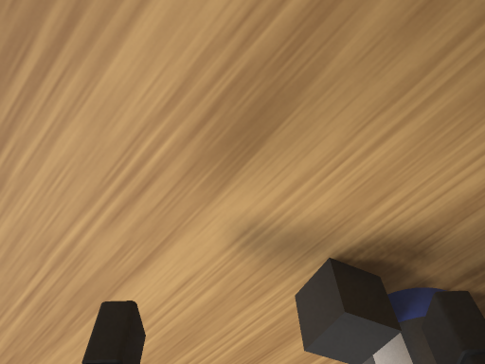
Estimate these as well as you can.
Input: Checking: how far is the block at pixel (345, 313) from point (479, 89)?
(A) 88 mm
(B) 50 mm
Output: (A)
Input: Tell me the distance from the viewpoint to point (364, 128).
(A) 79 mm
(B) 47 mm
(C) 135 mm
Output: (C)
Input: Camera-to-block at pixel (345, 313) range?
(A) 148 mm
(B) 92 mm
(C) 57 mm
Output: (A)
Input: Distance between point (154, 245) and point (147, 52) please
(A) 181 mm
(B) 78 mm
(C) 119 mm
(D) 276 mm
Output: (B)
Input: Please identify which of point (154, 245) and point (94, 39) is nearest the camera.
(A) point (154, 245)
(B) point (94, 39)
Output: (B)
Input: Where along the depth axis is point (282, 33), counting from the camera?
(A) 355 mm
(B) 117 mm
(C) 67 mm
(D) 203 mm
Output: (B)
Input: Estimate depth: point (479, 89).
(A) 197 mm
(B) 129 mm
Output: (B)
